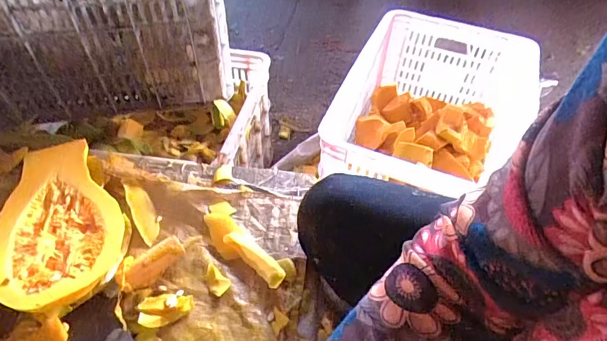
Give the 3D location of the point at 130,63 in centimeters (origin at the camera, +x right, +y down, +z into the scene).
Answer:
(-29.1, -18.1, 67.3)

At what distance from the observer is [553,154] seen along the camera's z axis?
0.21 meters

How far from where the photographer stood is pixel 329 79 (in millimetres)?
1352

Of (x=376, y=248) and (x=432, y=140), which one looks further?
(x=432, y=140)

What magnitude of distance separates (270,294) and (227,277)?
0.06m

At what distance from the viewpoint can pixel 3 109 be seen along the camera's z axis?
2.236 feet

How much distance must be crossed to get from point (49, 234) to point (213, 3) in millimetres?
409

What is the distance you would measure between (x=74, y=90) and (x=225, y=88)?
26.0cm

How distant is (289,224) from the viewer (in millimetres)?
570

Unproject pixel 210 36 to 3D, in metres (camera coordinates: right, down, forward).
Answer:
(-0.154, -0.223, 0.665)

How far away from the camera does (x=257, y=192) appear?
0.60 metres

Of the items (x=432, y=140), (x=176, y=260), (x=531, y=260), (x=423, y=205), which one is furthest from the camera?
(x=432, y=140)

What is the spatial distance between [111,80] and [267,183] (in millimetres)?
339

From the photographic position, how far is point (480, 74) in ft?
3.35

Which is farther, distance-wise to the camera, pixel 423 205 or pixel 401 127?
pixel 401 127

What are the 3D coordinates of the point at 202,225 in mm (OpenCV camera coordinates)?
(-141, 77, 562)

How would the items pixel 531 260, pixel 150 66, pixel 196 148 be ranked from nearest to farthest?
pixel 531 260, pixel 150 66, pixel 196 148

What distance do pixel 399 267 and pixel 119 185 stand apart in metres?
0.45

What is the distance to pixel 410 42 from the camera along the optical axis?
3.446 ft

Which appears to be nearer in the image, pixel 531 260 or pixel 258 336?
pixel 531 260

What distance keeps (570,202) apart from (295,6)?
62.09 inches

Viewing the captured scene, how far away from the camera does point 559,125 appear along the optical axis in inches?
8.38

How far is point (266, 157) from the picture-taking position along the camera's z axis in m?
1.07
